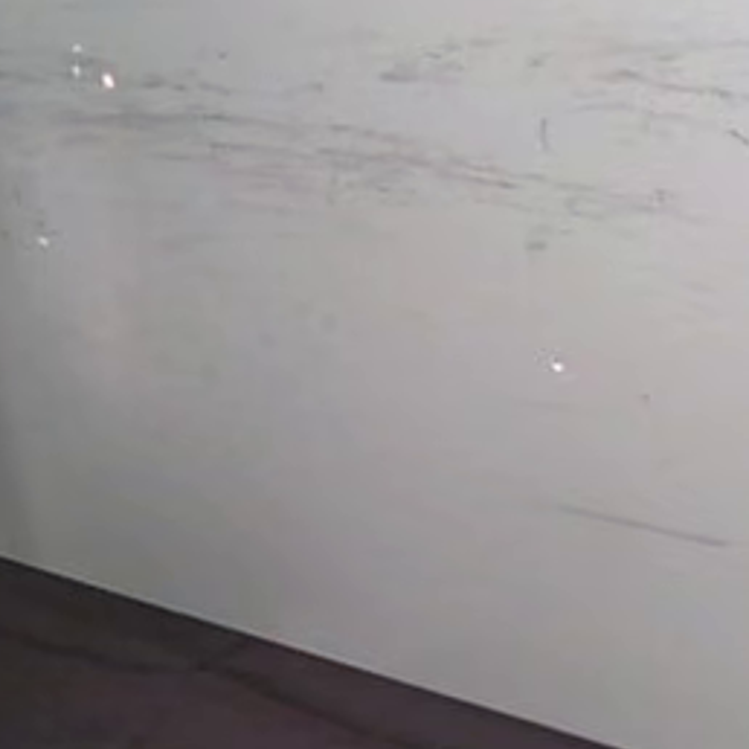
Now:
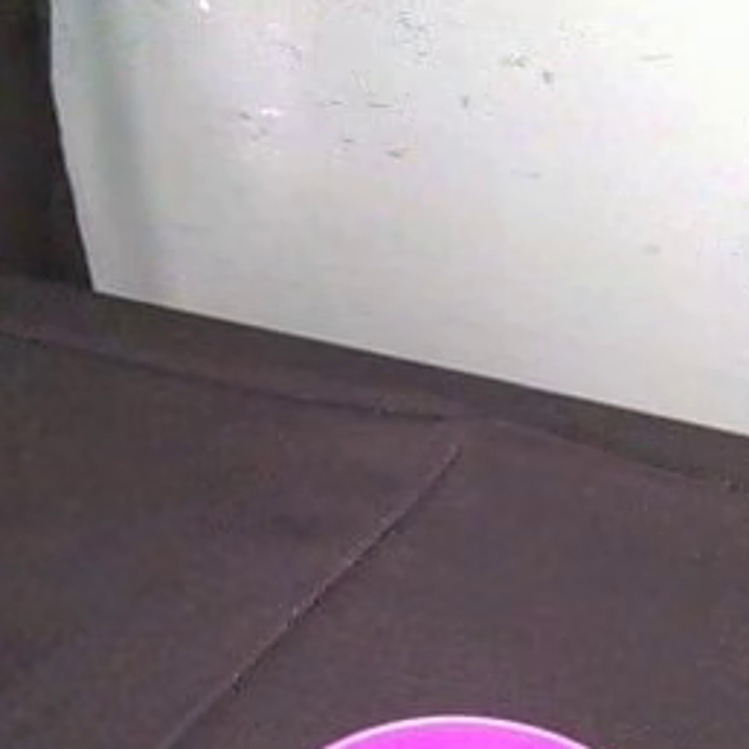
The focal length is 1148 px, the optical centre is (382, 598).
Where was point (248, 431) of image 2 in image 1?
[2, 676]
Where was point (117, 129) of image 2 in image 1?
out of view
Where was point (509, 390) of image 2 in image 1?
[233, 638]
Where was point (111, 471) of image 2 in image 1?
out of view
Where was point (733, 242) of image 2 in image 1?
[490, 467]
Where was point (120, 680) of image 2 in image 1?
out of view
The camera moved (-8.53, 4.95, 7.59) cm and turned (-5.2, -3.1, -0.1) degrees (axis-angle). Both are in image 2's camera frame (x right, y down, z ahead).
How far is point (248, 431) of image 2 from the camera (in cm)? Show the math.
Same point in image 1: (2, 676)
Lens distortion: small
Without the rotation = (2, 676) rotated by (5.2, 3.1, 0.1) degrees = (70, 571)
Disparity in x = 70 - 248 = -178 px
Pixels from centre = 70 - 382 = -312 px
Depth = (focal length × move right - pixels from centre × move ahead) / disparity = (1148 × (-8.53) - (-312) × 7.59) / (-178) = (-9792.44 - (-2368.08)) / (-178) = -7424.36 / (-178) = 41.7 cm
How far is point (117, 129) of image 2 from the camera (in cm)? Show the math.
Same point in image 1: out of view, so can't triangulate
Estimated depth ≈ 82.1 cm
